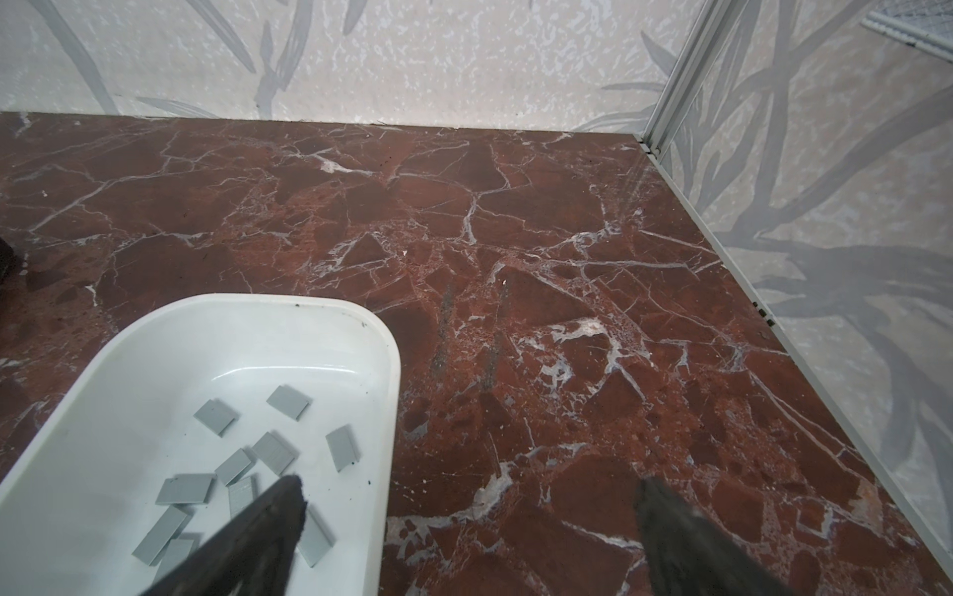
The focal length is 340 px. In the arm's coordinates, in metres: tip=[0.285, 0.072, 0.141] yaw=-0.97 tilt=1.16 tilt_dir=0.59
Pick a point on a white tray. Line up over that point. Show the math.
White tray: pixel (223, 346)
Going straight down, the gripper lands at: (455, 547)
Error right in the image ≈ -0.160 m
Error up in the image ≈ 0.102 m
Image right, in the arm's axes = (cos(yaw), sin(yaw)) = (cos(-0.97), sin(-0.97)) = (0.565, -0.825)
Image up, in the arm's axes = (-sin(yaw), cos(yaw)) = (0.825, 0.565)
Move = error right × image right + error up × image up = -0.160 × (0.565, -0.825) + 0.102 × (0.825, 0.565) = (-0.006, 0.190) m
Target = tip + move = (0.285, 0.072) + (-0.006, 0.190) = (0.279, 0.262) m
Distance to move = √((-0.006)² + 0.190²) = 0.190 m
Lined up already (within 0.02 m)? 0.190 ≥ 0.02, so no
